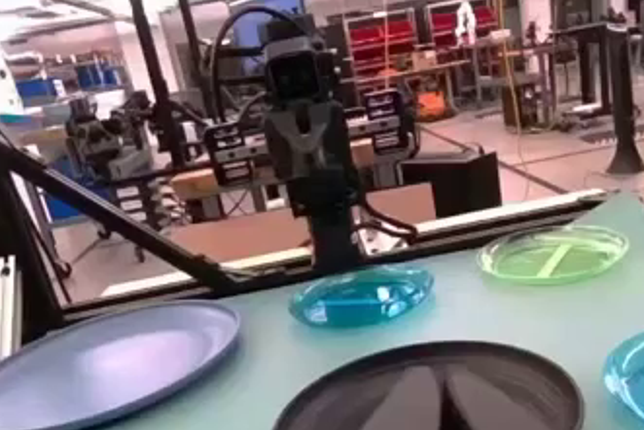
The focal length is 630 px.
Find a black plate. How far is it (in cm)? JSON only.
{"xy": [323, 417], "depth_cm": 43.9}
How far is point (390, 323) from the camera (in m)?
0.604
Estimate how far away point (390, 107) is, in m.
0.602
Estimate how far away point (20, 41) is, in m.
4.186
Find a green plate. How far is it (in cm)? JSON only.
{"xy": [549, 255], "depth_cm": 68.3}
